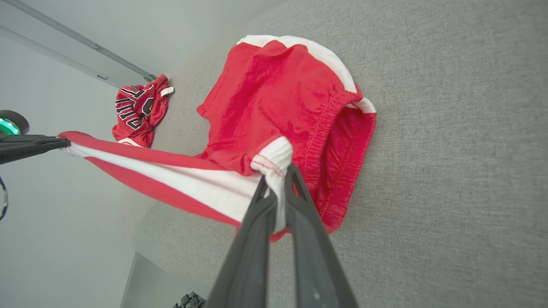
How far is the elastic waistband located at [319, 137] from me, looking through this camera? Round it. 7 in
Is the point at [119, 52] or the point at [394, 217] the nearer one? the point at [394, 217]
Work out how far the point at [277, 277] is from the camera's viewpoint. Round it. 9 in
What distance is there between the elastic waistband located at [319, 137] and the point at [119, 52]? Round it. 51 in
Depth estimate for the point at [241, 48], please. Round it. 13 in
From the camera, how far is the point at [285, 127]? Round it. 9 in
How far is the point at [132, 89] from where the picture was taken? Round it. 19 in
